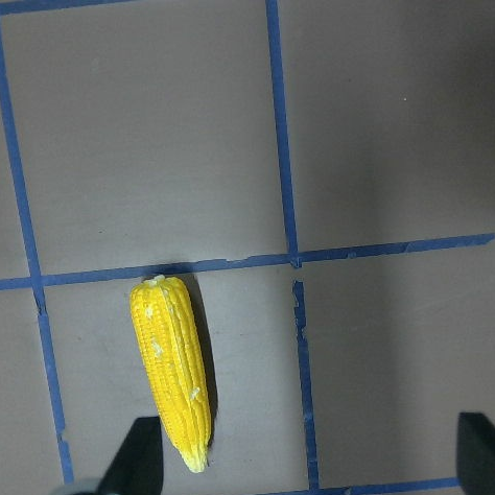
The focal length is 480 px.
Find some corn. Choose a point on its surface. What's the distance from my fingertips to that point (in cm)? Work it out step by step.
Where the fingertips would meet: pixel (305, 426), depth ~ 16.0 cm
Corn: pixel (162, 313), depth ~ 40.6 cm
Ahead = object depth - fingertip depth = 40.6 - 16.0 = 24.6 cm
Right of the fingertips ~ -10.1 cm
Down from the fingertips ~ -0.6 cm
Total distance = sqrt(ahead**2 + right**2 + down**2) = sqrt(24.6**2 + (-10.1)**2 + (-0.6)**2) = 26.6 cm
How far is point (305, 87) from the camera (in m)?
0.423
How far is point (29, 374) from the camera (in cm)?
46.4
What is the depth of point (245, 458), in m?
0.478
